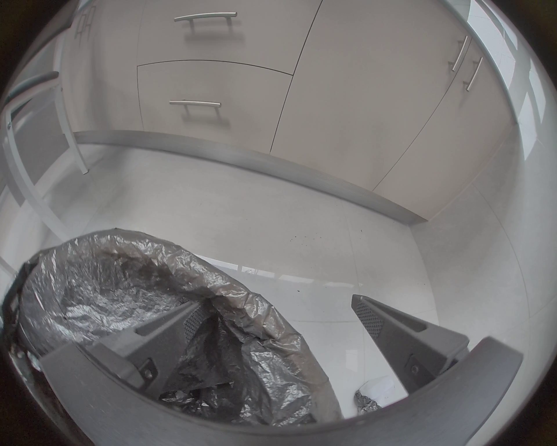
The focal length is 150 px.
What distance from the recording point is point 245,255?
346 millimetres

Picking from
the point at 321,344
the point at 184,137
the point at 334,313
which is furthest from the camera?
the point at 184,137

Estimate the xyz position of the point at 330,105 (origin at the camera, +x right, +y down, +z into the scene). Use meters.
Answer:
(0.126, -0.285, 0.298)

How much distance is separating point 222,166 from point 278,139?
239 mm

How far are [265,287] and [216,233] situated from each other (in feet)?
0.574

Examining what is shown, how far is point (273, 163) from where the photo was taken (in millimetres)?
505

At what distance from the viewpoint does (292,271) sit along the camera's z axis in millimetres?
355

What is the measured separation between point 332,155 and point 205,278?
17.76 inches

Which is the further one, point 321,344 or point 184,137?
point 184,137

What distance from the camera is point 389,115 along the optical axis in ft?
0.918

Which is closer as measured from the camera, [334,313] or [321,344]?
[321,344]

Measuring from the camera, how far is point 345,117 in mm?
314

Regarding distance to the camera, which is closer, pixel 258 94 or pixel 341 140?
pixel 258 94

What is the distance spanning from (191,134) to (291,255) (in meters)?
0.465

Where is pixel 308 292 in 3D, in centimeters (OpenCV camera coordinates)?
(7.1, 16.4, 33.4)

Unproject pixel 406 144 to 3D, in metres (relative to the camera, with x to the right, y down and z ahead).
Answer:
(0.378, -0.230, 0.326)

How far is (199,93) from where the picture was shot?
0.286m

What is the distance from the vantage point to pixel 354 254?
0.443 metres

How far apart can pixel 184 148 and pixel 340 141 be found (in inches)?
20.99

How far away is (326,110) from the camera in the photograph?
30.9cm

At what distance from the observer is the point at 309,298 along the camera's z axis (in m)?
0.326

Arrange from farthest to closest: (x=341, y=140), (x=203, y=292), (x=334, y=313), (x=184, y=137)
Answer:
(x=184, y=137), (x=341, y=140), (x=334, y=313), (x=203, y=292)

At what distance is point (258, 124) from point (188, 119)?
0.701 ft
